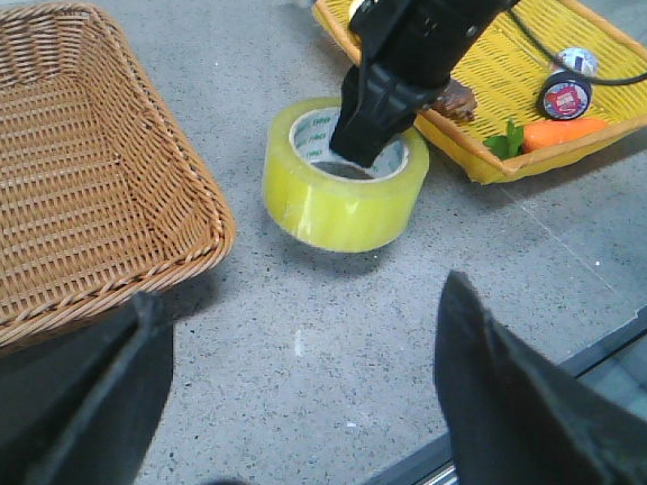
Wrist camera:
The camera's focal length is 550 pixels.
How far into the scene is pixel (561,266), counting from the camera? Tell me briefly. The camera is 44.6 centimetres from pixel (561,266).
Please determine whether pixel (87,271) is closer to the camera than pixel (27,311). No.
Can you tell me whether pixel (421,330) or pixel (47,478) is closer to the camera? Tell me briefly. That would be pixel (47,478).
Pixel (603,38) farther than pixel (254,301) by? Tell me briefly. Around 20.7 centimetres, I think.
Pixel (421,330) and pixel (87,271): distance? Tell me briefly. About 23.2 centimetres.
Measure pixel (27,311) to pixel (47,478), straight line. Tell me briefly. The distance is about 25.0 centimetres.
